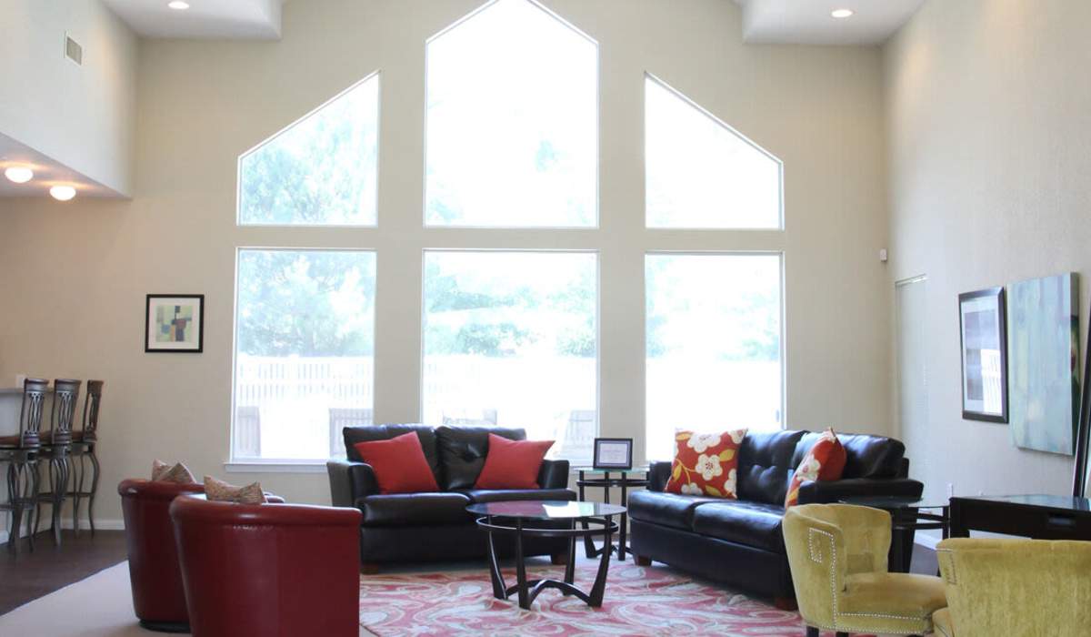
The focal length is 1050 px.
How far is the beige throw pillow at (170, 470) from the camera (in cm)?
494.9
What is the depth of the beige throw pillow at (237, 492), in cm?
402.3
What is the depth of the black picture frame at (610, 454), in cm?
705.9
